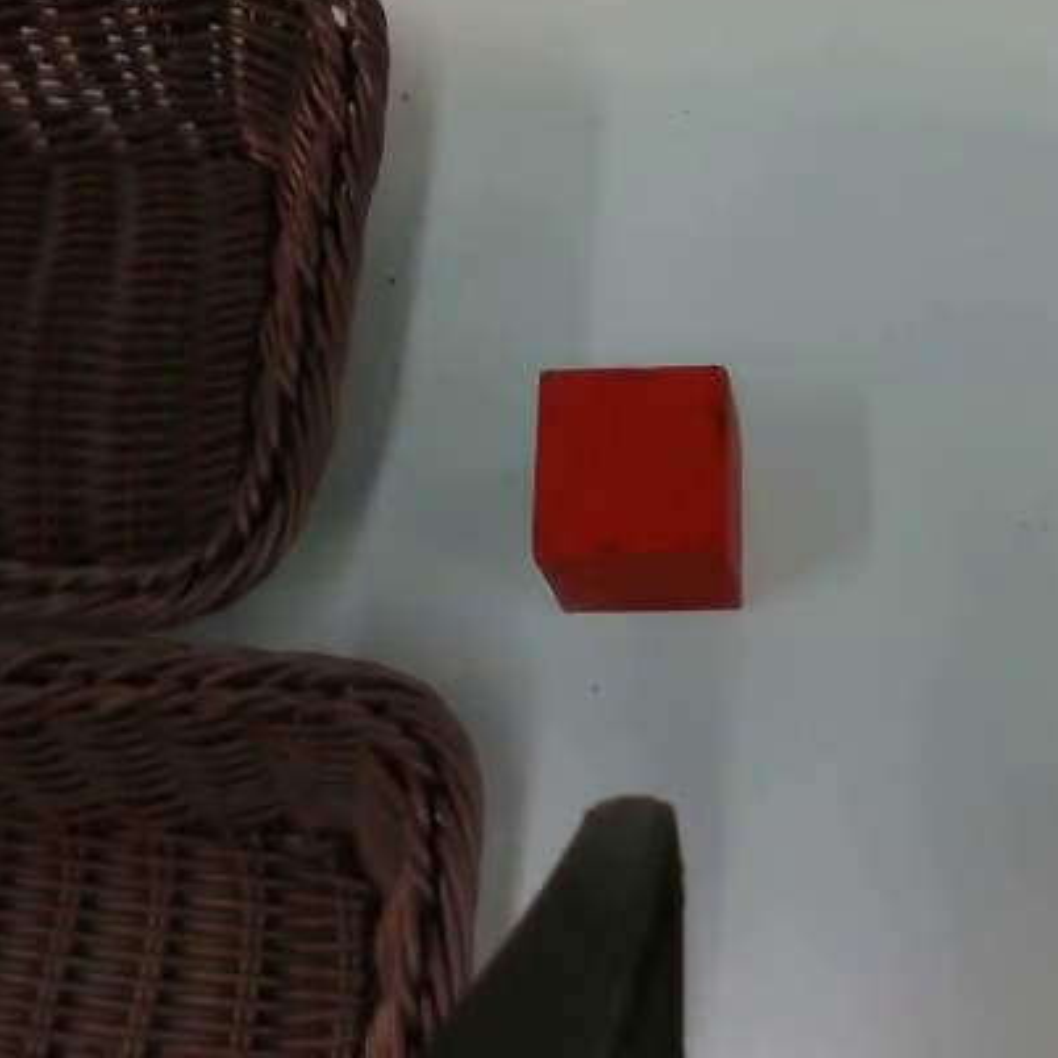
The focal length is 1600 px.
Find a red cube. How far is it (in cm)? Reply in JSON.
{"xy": [640, 485], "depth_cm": 39.0}
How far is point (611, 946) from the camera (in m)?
0.091
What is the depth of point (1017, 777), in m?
0.406
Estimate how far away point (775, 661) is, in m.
0.422
